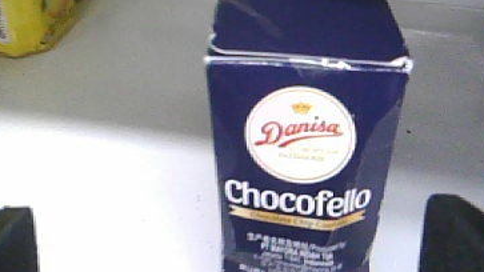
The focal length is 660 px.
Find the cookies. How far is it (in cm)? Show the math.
Location: (299, 187)
Endpoints: (211, 114), (395, 133)
Apparent span = sqrt((395 - 211)^2 + (133 - 114)^2) = 185 px
Real span ≈ 3.9 cm
Depth = focal length * real span / apparent span = 660 * 3.9 / 185 = 13.9 cm
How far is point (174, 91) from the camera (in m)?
0.34
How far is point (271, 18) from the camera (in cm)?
14.5
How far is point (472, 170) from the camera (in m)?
0.28
